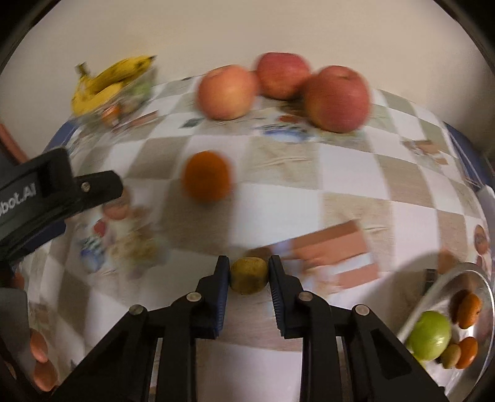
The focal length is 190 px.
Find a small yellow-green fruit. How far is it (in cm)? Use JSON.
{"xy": [248, 271], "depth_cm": 10.8}
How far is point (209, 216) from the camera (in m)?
0.150
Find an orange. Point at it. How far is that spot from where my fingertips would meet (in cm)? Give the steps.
Where the fingertips would meet: pixel (248, 265), depth ≈ 12.9 cm
Orange: pixel (207, 182), depth ≈ 12.8 cm
Ahead = object depth − fingertip depth = 12.8 − 12.9 = -0.1 cm
Right of the fingertips ≈ -2.8 cm
Down from the fingertips ≈ -5.7 cm
Total distance = √(ahead² + right² + down²) = √((-0.1)² + (-2.8)² + (-5.7)²) = 6.4 cm
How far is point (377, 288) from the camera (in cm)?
11.1
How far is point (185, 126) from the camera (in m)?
0.208
